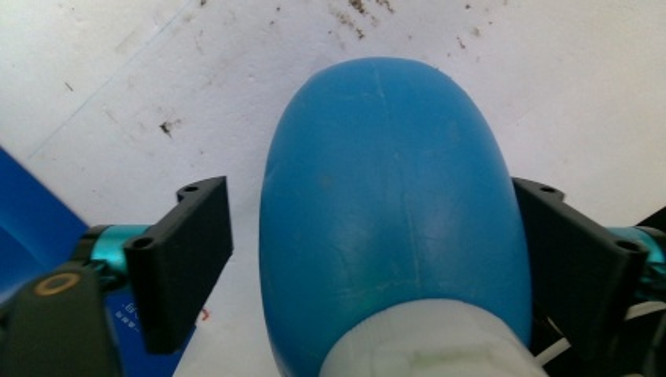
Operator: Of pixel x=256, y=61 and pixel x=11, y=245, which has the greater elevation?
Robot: pixel x=11, y=245
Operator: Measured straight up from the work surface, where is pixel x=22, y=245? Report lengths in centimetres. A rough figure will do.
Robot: 5 centimetres
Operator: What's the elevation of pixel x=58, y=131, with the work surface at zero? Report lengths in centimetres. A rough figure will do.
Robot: 0 centimetres
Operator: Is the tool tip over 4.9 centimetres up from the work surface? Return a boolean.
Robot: true
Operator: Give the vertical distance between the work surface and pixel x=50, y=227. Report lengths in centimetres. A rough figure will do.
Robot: 2 centimetres
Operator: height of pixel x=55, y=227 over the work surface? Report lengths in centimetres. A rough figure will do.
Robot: 2 centimetres
